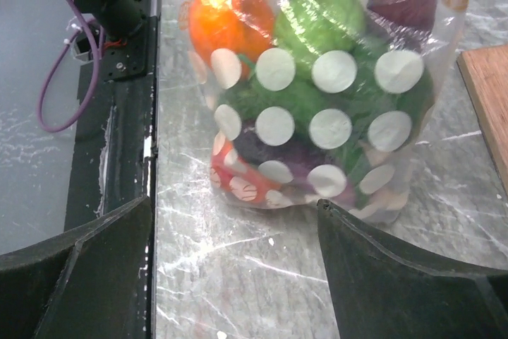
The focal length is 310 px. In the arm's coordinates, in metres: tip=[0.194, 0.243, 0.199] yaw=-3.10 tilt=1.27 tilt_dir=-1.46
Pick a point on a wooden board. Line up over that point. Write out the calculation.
Wooden board: pixel (498, 68)
Where the gripper would land: (278, 253)
Offset right in the picture ≈ 0.247 m
Offset up in the picture ≈ 0.183 m
Picture right, in the arm's axes = (cos(yaw), sin(yaw)) = (cos(-3.10), sin(-3.10)) = (-0.999, -0.042)
Picture up, in the arm's axes = (-sin(yaw), cos(yaw)) = (0.042, -0.999)
Move = offset right × picture right + offset up × picture up = 0.247 × (-0.999, -0.042) + 0.183 × (0.042, -0.999) = (-0.239, -0.193) m
Goal = tip + move = (0.194, 0.243) + (-0.239, -0.193) = (-0.045, 0.050) m
Length of the move = √((-0.239)² + (-0.193)²) = 0.307 m
Lined up to begin with (within 0.02 m)? 0.307 ≥ 0.02, so no
